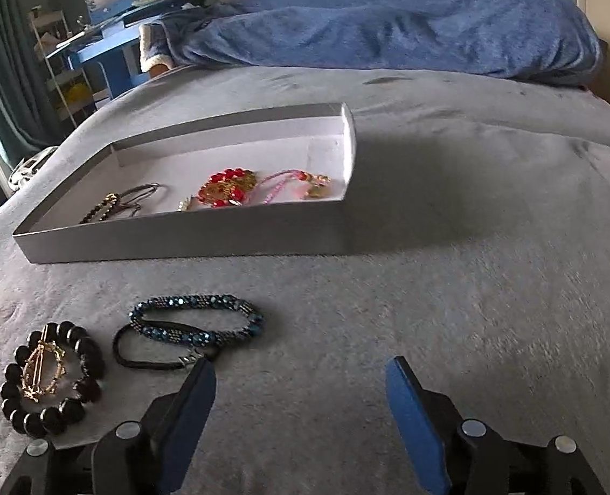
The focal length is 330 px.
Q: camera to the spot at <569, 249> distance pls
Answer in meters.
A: 0.172 meters.
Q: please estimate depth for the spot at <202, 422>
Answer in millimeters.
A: 91 millimeters.
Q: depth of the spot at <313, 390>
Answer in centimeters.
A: 12.8 centimeters.
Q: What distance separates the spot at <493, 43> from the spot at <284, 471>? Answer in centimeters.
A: 94.9 centimeters.
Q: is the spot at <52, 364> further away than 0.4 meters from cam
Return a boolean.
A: False
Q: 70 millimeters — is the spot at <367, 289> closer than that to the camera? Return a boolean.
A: False
